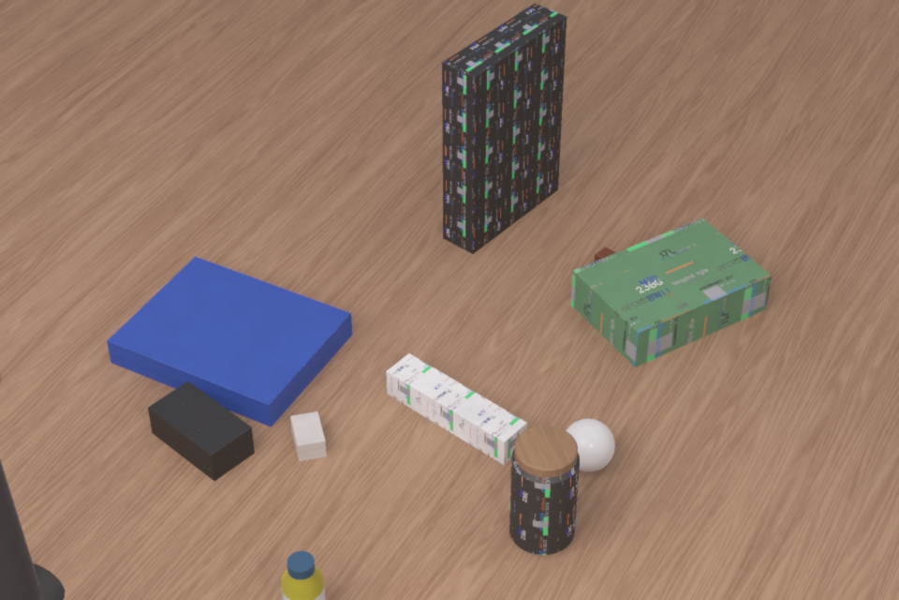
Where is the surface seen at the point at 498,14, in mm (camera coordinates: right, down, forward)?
(85, -495, 2823)

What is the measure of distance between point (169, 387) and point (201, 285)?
16.5cm

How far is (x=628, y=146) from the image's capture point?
2.522 meters

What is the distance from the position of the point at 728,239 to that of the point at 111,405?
33.94 inches

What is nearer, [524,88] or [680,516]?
[680,516]

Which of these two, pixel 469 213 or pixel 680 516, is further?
pixel 469 213

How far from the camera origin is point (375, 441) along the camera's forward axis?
6.694 ft

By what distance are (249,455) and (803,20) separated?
1.348 m

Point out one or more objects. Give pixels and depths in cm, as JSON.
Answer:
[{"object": "block", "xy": [308, 436], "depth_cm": 200.9}]

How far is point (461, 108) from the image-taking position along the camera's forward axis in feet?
7.138

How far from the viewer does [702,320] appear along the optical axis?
2.161 m

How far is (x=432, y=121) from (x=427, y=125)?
1.3cm

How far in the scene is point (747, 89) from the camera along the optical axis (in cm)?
264.2

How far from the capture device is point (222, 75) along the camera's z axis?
2.679 meters

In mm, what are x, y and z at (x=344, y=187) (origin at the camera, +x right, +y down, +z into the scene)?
(-158, -168, 2443)

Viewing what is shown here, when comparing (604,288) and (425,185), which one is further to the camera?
(425,185)

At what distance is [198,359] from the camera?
2.096 metres

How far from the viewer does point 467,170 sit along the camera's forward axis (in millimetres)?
2232
